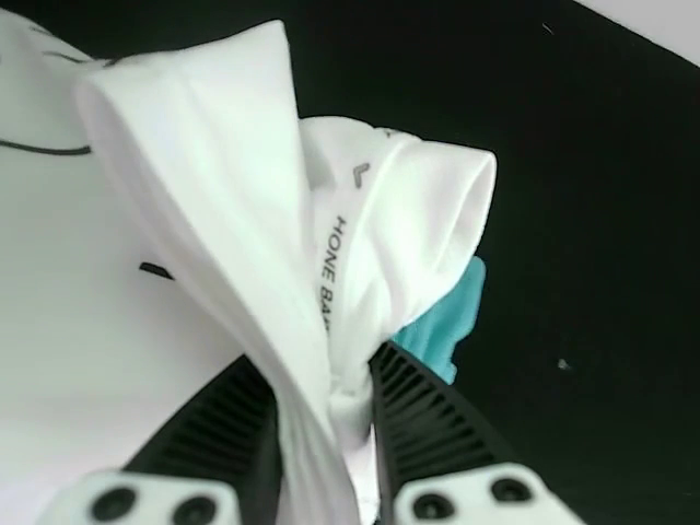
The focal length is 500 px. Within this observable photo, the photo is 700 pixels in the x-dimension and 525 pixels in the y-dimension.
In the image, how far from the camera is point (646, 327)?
325mm

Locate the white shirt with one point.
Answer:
(186,219)

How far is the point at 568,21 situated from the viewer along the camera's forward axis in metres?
0.316

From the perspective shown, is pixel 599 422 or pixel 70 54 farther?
pixel 599 422

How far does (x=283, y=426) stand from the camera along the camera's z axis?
10.7 cm

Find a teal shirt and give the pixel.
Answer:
(445, 318)

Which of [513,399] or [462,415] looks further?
[513,399]

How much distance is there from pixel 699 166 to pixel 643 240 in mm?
84

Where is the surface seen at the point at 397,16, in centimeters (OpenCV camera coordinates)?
(2.9, -12.7, 26.7)

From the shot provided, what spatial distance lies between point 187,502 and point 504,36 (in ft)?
0.986

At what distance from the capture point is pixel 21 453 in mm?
187

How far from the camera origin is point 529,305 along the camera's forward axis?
0.946ft

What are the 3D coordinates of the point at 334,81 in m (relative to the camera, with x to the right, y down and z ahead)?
(-0.005, -0.087, 0.250)

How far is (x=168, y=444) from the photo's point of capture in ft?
0.285

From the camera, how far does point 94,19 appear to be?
209 mm

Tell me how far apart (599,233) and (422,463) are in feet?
0.907

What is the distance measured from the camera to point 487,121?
0.285 m

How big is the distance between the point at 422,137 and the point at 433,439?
204mm

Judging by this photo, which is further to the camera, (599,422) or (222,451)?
(599,422)
